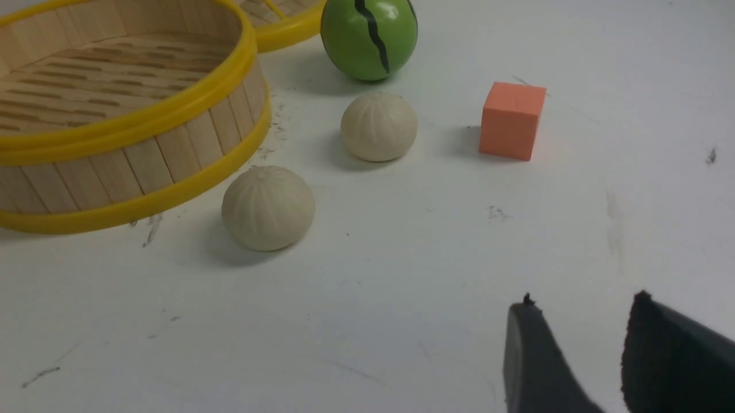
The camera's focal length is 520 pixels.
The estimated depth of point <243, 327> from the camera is 26.2 cm.
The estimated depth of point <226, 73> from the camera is 31.9 cm.
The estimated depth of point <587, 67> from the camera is 41.6 cm.
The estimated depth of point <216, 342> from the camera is 25.7 cm.
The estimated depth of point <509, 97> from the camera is 33.0 cm.
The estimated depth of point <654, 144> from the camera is 34.3 cm.
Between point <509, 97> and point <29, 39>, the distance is 37.1 cm.
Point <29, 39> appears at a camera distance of 40.9 cm.
